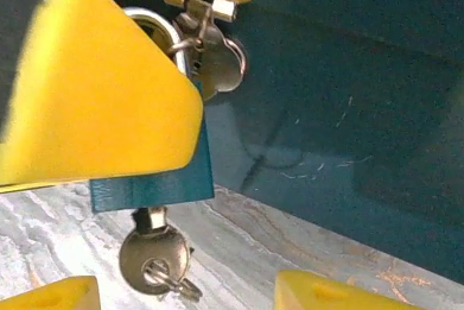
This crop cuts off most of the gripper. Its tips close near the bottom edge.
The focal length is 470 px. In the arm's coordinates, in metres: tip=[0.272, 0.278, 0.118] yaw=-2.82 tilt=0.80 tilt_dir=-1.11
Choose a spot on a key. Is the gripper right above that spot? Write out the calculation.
Key: pixel (153, 259)
Where the gripper would land: (224, 291)
Gap right in the image: about -0.006 m
Gap up in the image: about 0.007 m
Image right, in the arm's axes = (cos(yaw), sin(yaw)) = (cos(-2.82), sin(-2.82)) = (-0.949, -0.316)
Image up, in the arm's axes = (-sin(yaw), cos(yaw)) = (0.316, -0.949)
Move = gap right * image right + gap up * image up = -0.006 * (-0.949, -0.316) + 0.007 * (0.316, -0.949) = (0.008, -0.005) m
New position = tip + move = (0.272, 0.278) + (0.008, -0.005) = (0.280, 0.273) m
Distance to move = sqrt(0.008^2 + (-0.005)^2) = 0.009 m
Lined up (within 0.02 m)? 0.009 < 0.02, so yes
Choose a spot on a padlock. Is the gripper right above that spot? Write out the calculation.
Padlock: pixel (157, 182)
Where the gripper would land: (224, 291)
Gap right in the image: about -0.003 m
Gap up in the image: about 0.021 m
Image right, in the arm's axes = (cos(yaw), sin(yaw)) = (cos(-2.82), sin(-2.82)) = (-0.949, -0.316)
Image up, in the arm's axes = (-sin(yaw), cos(yaw)) = (0.316, -0.949)
Move = gap right * image right + gap up * image up = -0.003 * (-0.949, -0.316) + 0.021 * (0.316, -0.949) = (0.009, -0.019) m
New position = tip + move = (0.272, 0.278) + (0.009, -0.019) = (0.281, 0.259) m
Distance to move = sqrt(0.009^2 + (-0.019)^2) = 0.021 m
Lined up (within 0.02 m)? 0.021 >= 0.02, so no
